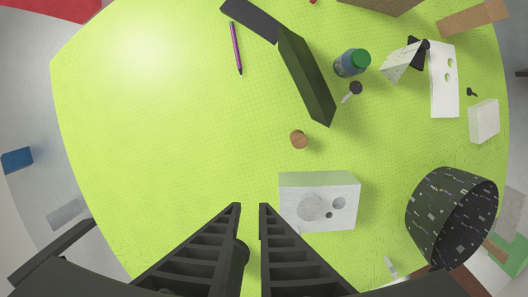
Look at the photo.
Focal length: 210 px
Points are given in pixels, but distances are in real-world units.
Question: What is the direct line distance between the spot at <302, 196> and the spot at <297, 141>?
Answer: 0.091 meters

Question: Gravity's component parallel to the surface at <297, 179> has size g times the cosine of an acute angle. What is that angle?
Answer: 0 deg

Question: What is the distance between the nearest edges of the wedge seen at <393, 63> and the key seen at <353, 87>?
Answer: 0.050 meters

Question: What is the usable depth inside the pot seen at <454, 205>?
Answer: 0.134 meters

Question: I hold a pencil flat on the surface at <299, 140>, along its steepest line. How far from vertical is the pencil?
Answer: 90 deg

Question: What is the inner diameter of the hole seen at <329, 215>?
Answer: 0.013 meters

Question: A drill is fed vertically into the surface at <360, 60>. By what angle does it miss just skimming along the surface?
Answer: 89 deg

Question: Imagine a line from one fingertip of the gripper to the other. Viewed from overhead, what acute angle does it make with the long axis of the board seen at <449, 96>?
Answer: 84 deg

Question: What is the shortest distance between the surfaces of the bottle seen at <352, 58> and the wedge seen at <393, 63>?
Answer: 0.052 meters

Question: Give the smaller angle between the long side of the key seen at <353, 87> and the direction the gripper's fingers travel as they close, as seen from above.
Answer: 61 deg

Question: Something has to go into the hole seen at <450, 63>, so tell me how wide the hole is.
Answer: 0.025 meters

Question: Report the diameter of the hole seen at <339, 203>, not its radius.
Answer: 0.024 meters

